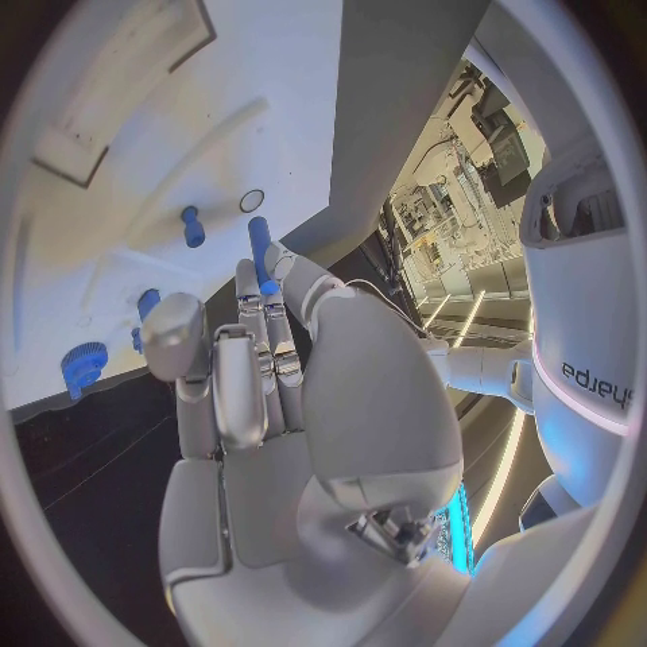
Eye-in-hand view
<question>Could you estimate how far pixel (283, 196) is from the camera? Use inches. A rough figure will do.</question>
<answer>6 inches</answer>
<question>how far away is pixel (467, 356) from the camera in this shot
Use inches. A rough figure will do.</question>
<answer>13 inches</answer>
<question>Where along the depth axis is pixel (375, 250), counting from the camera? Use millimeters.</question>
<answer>698 millimeters</answer>
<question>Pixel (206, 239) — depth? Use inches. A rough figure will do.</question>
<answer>5 inches</answer>
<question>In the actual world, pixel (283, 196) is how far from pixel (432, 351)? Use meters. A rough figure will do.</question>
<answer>0.41 meters</answer>
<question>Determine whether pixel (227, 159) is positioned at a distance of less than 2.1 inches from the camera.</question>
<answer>no</answer>
